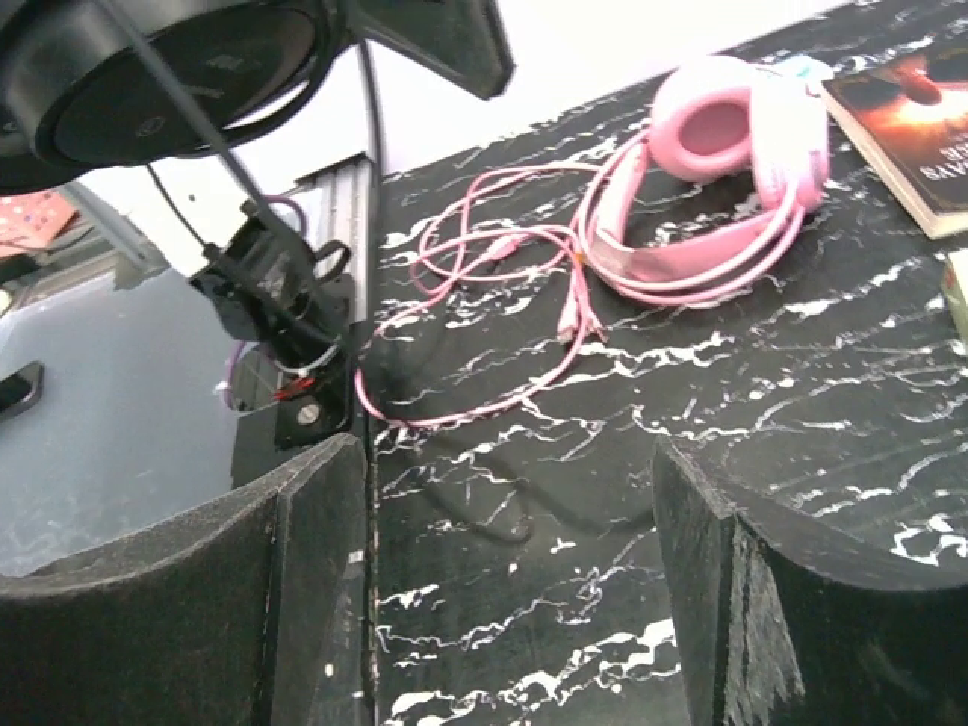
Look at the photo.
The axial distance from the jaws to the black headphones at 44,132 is 0.037 metres.
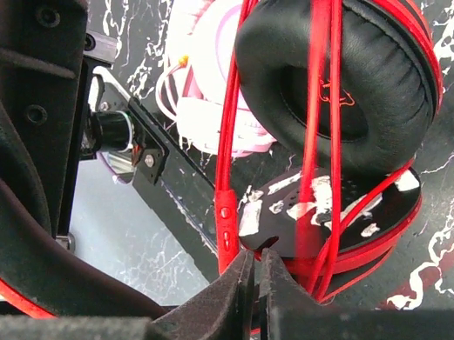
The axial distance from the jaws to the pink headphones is 0.254 metres.
